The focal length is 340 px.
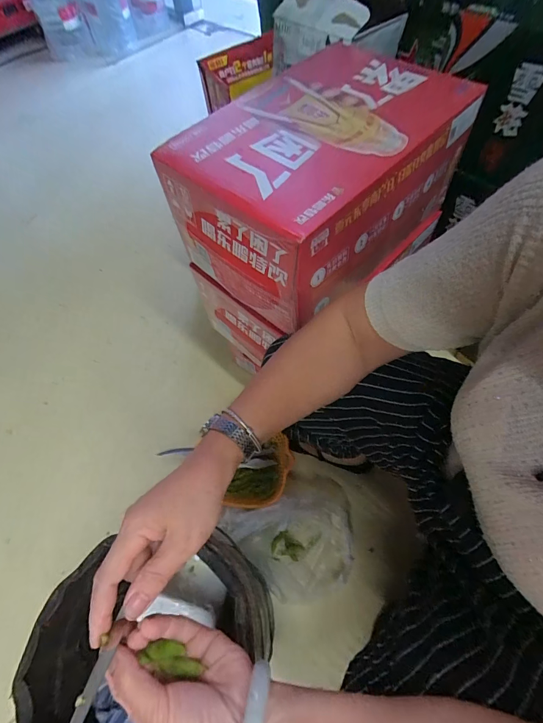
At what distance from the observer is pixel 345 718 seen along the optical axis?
0.242 meters

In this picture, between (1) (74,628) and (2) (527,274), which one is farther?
(1) (74,628)

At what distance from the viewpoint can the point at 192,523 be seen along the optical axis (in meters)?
0.273

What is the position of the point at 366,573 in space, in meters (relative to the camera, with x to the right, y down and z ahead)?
(0.194, 0.433, 0.698)

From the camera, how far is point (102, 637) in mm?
255

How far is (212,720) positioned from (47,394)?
0.916 m

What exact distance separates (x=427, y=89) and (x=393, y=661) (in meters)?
0.685

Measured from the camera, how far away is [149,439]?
35.03 inches

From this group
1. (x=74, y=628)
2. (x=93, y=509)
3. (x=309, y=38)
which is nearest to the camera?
(x=74, y=628)

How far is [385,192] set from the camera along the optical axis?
1.390 ft

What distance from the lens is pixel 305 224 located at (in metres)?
0.371

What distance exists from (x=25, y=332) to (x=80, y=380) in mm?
235

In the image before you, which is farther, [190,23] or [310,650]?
[190,23]

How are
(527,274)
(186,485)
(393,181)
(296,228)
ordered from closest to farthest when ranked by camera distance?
(527,274) < (186,485) < (296,228) < (393,181)

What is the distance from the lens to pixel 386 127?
1.443ft

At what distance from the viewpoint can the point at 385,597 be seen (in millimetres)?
683

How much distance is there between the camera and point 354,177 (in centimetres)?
39.6

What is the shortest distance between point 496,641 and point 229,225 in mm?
516

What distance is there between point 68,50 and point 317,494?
8.190ft

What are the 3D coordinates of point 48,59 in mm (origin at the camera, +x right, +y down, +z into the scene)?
(-1203, -1631, 1851)

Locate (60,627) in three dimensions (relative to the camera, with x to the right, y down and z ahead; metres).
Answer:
(-0.300, 0.379, 0.488)

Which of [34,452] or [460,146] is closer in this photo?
[460,146]

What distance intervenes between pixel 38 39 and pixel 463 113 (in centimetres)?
246.2
